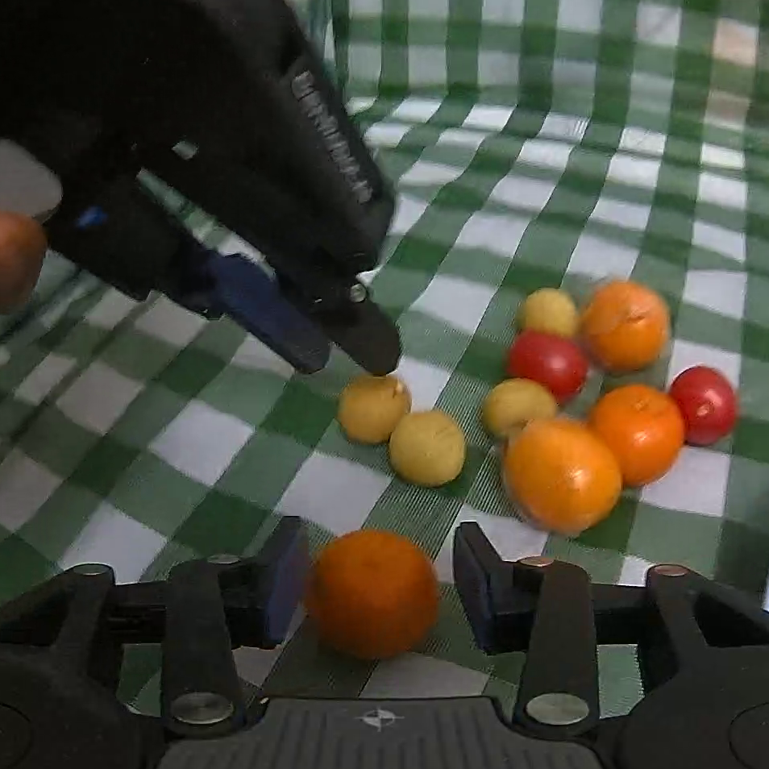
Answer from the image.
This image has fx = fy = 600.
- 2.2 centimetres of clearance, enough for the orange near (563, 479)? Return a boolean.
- false
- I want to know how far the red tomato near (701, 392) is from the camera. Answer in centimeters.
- 21.2 centimetres
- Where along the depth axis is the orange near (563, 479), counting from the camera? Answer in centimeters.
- 19.1 centimetres
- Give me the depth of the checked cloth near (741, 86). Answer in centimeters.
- 35.0 centimetres
